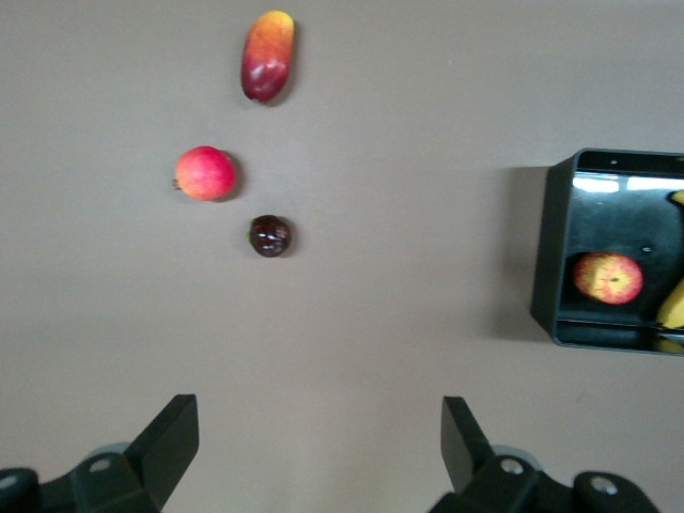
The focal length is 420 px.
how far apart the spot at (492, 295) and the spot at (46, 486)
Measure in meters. The distance is about 0.586 meters.
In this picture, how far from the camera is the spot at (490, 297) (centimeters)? The camera is 61.2 centimeters from the spot at (490, 297).
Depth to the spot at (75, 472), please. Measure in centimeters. The camera is 10.2 centimeters from the spot at (75, 472).
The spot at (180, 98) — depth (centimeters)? Roughly 61.2 centimeters from the viewpoint.
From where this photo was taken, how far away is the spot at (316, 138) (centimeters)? Somewhere near 60.4 centimeters.
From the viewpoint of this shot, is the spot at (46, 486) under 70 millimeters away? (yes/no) No
